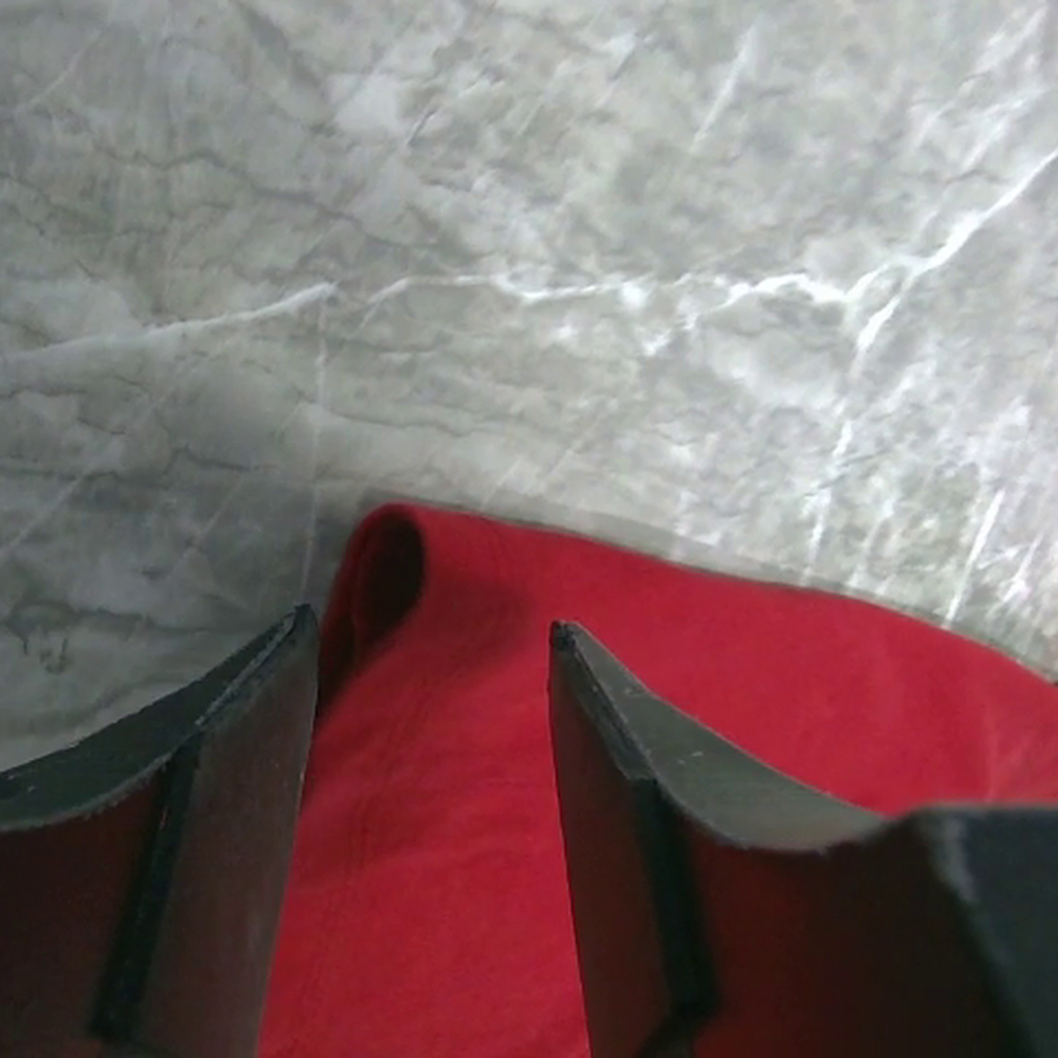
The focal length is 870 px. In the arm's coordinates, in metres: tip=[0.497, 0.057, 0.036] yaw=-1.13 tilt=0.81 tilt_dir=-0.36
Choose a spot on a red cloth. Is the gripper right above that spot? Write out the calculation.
Red cloth: at (428, 926)
Spot straight below the gripper: (373, 599)
Offset right in the image ≈ 0.017 m
Offset up in the image ≈ -0.097 m
Image right, in the arm's axes = (cos(yaw), sin(yaw)) = (cos(-1.13), sin(-1.13)) = (0.427, -0.904)
Image up, in the arm's axes = (-sin(yaw), cos(yaw)) = (0.904, 0.427)
Move = offset right · image right + offset up · image up = 0.017 · (0.427, -0.904) + (-0.097) · (0.904, 0.427) = (-0.080, -0.057) m
New position = tip + move = (0.497, 0.057) + (-0.080, -0.057) = (0.417, 0.000) m
Length of the move = √((-0.080)² + (-0.057)²) = 0.098 m
Lined up (within 0.02 m)? 0.098 ≥ 0.02, so no
